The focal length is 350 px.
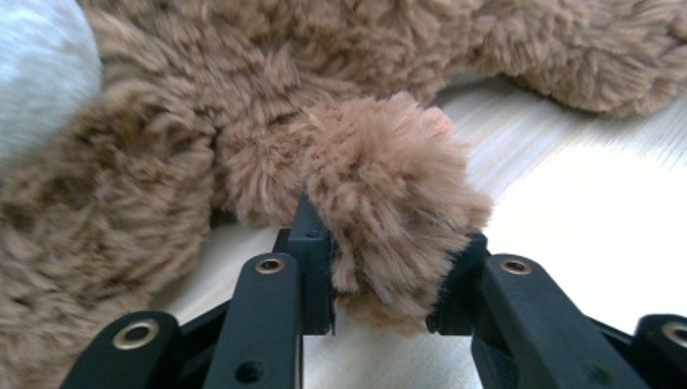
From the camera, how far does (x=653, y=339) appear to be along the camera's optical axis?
0.054 m

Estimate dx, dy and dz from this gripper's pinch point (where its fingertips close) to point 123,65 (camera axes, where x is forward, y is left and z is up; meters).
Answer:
(0.004, 0.084, 0.051)

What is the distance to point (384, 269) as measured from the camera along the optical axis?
0.078 m

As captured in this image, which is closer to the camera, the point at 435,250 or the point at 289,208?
the point at 435,250

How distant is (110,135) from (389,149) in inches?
3.91

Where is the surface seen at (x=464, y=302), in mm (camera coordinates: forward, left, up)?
(78, -27, -24)

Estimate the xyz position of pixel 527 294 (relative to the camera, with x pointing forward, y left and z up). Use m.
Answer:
(0.061, -0.032, -0.017)

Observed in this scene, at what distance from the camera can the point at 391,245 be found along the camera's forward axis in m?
0.078

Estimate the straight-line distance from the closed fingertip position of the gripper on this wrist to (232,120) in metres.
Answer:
0.067

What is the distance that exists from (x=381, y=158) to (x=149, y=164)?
9.5 cm

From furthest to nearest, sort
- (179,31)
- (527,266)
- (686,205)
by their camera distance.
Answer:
(686,205) → (179,31) → (527,266)

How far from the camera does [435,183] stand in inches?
3.05

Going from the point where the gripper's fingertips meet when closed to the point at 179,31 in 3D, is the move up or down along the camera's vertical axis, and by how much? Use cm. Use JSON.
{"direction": "up", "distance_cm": 5.9}

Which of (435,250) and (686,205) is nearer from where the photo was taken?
(435,250)

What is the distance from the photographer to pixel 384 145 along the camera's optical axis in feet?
0.270

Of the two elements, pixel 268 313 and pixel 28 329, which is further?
pixel 28 329

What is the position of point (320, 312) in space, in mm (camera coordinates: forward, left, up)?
(78, 5, -26)

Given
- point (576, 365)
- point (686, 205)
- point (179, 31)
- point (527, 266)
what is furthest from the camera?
point (686, 205)

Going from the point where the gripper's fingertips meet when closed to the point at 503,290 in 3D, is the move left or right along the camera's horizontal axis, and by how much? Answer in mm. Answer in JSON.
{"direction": "right", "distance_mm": 19}

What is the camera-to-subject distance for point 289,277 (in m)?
0.066

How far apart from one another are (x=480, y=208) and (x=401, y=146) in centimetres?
2.3

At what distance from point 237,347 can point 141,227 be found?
0.339 feet

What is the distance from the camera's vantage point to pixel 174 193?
13.6 centimetres

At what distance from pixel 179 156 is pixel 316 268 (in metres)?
0.082

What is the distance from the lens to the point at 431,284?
76mm

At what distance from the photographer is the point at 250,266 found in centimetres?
6.9

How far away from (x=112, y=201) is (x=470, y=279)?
0.402 ft
